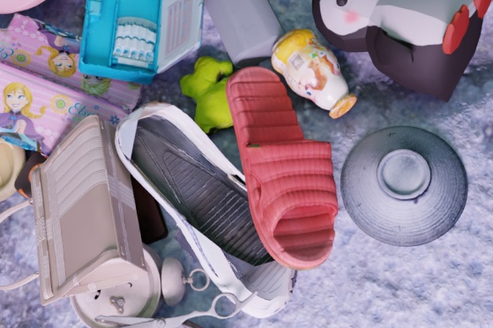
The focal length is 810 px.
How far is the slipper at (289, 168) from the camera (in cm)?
87.9
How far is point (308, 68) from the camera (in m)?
0.893
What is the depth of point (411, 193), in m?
0.839
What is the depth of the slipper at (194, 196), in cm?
88.5
